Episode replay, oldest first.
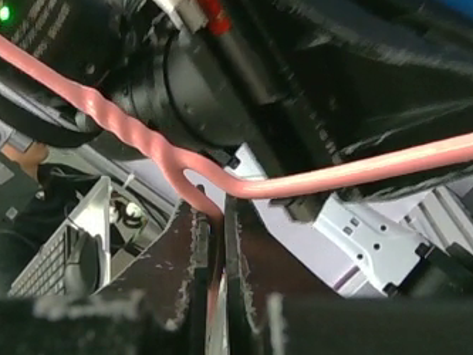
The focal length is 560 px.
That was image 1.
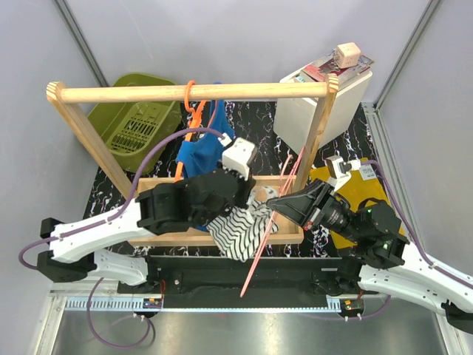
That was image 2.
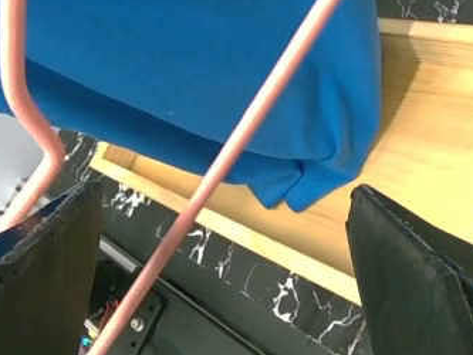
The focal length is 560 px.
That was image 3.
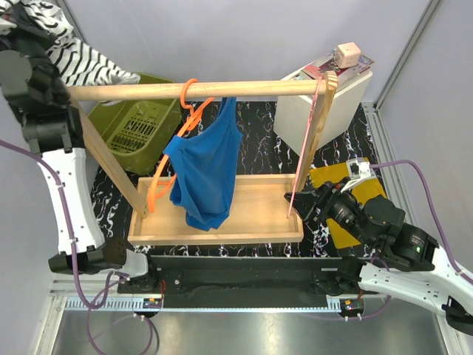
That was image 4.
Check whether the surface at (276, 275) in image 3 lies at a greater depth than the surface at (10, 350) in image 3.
yes
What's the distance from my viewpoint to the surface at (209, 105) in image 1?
I'd estimate 20.8 cm.
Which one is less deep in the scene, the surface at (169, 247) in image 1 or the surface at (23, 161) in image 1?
Going with the surface at (169, 247) in image 1.
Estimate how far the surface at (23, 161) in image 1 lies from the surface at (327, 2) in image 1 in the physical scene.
I'd say 80.6 cm.
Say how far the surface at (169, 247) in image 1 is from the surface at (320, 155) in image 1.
I get 10.0 cm.
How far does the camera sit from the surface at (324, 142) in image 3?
Close to 48.3 cm.
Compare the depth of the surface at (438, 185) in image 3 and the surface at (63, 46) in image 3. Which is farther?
Looks like the surface at (438, 185) in image 3.
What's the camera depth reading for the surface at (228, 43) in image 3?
Estimated at 40.1 cm.
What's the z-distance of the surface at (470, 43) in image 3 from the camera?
I'd estimate 43.4 cm.
